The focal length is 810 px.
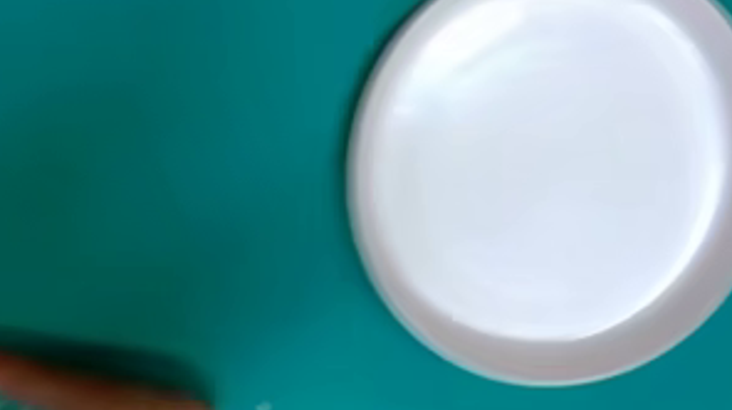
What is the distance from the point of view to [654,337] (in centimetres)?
38.7

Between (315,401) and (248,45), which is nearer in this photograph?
(248,45)

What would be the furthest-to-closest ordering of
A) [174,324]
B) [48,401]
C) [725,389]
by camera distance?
1. [725,389]
2. [174,324]
3. [48,401]

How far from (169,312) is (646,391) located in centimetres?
22.8

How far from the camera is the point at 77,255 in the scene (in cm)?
33.3

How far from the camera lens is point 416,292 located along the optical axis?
0.359m

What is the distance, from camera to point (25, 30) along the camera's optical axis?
1.038 feet

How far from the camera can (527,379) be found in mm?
372

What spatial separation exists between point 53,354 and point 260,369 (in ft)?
0.298

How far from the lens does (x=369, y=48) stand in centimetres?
34.5

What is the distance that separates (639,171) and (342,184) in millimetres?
135

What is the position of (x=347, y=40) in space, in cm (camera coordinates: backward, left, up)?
(-34.2, 0.9, 7.0)

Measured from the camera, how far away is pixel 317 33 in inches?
13.37

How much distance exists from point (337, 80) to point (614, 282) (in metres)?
0.159

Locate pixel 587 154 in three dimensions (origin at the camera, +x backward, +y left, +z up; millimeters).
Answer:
(-367, -97, 22)

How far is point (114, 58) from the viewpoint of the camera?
0.325 m

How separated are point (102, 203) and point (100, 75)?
0.176 ft

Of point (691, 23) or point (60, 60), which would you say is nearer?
point (60, 60)

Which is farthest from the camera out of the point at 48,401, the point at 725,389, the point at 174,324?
the point at 725,389

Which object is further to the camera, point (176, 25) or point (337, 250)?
point (337, 250)

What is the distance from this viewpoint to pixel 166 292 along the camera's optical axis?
0.343 metres

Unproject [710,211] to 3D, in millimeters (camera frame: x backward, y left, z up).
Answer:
(-384, -158, -3)
